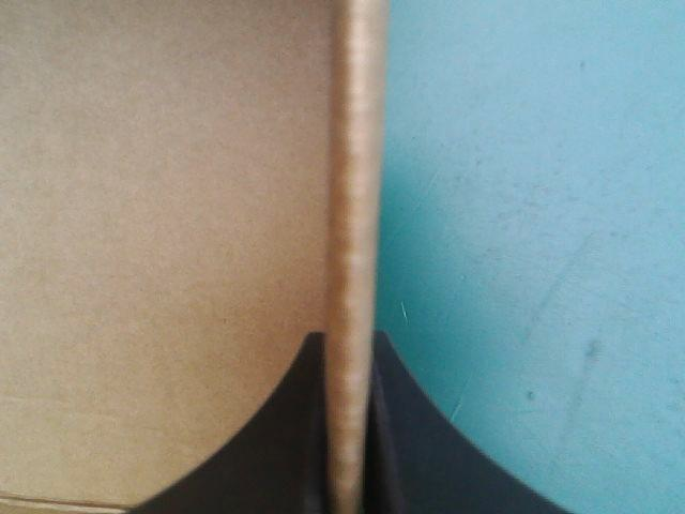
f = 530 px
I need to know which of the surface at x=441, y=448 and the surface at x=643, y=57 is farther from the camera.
The surface at x=643, y=57.

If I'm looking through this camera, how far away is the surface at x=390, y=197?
29.4 centimeters.

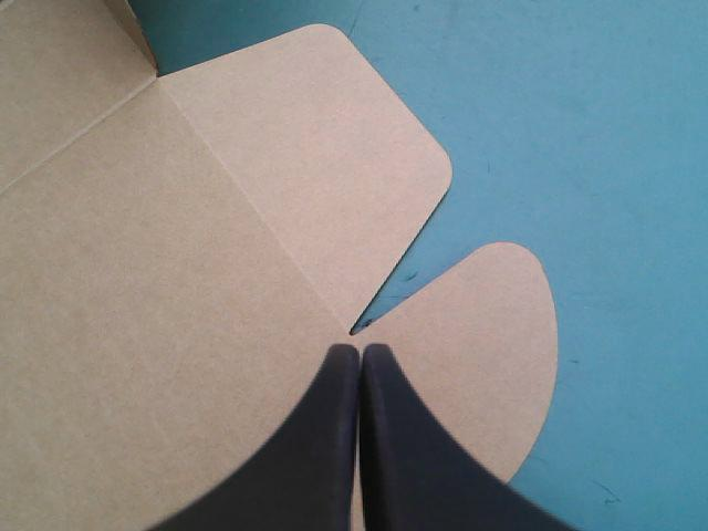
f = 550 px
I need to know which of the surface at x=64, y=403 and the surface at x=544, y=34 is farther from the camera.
The surface at x=544, y=34.

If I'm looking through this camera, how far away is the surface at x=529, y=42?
30.3 centimeters.

